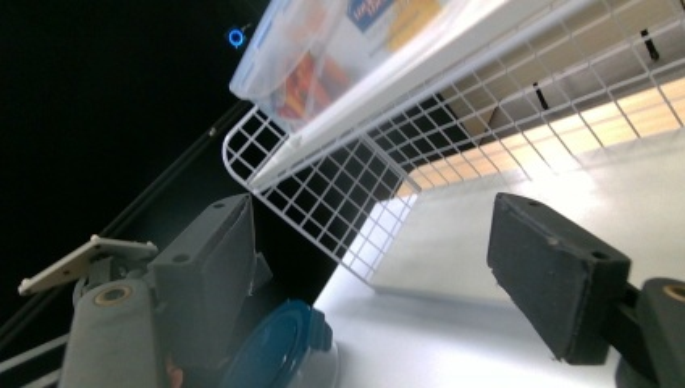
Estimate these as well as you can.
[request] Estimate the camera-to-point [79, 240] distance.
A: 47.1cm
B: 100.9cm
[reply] B
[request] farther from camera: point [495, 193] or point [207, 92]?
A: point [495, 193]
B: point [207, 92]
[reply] B
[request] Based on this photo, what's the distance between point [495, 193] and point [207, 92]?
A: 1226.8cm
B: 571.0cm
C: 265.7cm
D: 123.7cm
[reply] D
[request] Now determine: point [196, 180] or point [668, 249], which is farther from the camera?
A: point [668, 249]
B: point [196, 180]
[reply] B
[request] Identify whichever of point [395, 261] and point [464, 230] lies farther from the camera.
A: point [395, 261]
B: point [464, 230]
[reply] A
